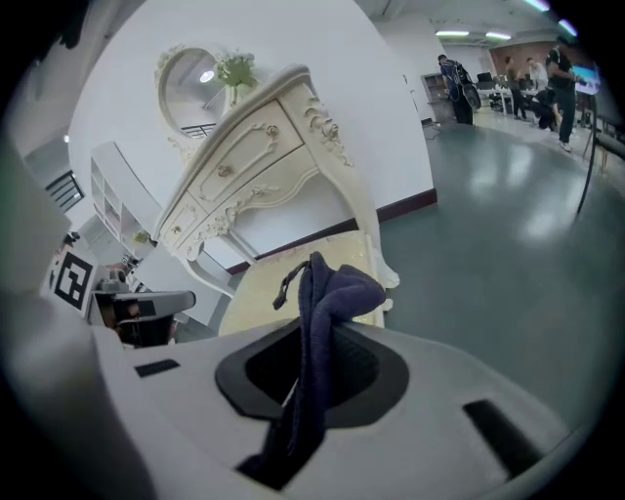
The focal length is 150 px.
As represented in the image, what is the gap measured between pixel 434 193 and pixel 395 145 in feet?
1.26

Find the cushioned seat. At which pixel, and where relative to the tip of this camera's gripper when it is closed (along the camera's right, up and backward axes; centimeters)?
(257, 293), offset (-11.9, -5.4, -19.3)

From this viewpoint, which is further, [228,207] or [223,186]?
[228,207]

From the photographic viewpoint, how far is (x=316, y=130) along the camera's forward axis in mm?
270

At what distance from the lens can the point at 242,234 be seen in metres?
1.09

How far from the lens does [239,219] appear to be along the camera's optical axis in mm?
992

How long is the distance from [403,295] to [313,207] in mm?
679

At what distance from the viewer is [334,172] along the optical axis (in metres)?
0.33

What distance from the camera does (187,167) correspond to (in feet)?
1.05

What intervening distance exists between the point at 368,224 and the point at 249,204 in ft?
1.14

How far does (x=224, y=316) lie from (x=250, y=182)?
1.133 ft

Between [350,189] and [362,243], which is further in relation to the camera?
[350,189]

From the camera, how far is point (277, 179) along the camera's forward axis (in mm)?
335

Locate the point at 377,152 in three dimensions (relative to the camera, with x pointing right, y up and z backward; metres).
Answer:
(0.312, 0.460, -0.633)

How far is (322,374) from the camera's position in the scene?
0.262 ft

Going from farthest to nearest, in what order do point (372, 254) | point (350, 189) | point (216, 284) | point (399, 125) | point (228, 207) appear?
point (216, 284) > point (399, 125) > point (228, 207) > point (350, 189) > point (372, 254)

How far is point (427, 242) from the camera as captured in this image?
2.107ft

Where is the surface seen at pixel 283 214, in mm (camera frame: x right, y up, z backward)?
(-205, 199, -939)
